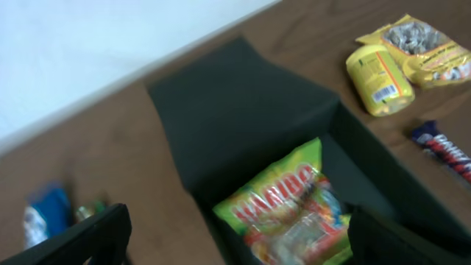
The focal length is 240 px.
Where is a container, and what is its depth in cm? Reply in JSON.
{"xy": [385, 89], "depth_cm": 29.9}
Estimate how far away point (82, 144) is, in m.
0.382
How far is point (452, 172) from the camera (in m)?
0.290
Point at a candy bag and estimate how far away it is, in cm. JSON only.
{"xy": [432, 59], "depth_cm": 32.5}
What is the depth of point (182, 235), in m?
0.301
